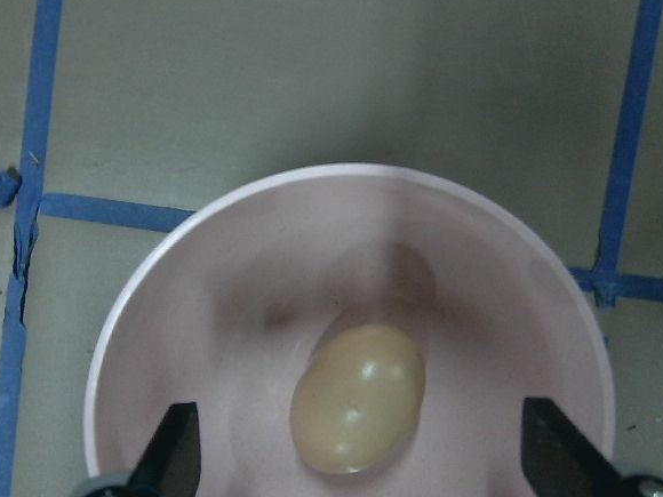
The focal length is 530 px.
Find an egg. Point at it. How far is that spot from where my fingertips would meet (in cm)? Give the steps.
Where the fingertips would meet: pixel (356, 414), depth: about 16.0 cm
Egg: pixel (359, 393), depth: about 17.8 cm
Ahead = object depth - fingertip depth = 17.8 - 16.0 = 1.8 cm
Right of the fingertips: about 0.2 cm
Down from the fingertips: about -0.1 cm
Distance = sqrt(ahead^2 + right^2 + down^2) = sqrt(1.8^2 + 0.2^2 + (-0.1)^2) = 1.8 cm
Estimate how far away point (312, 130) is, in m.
0.211
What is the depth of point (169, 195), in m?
0.212
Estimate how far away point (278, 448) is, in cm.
21.0
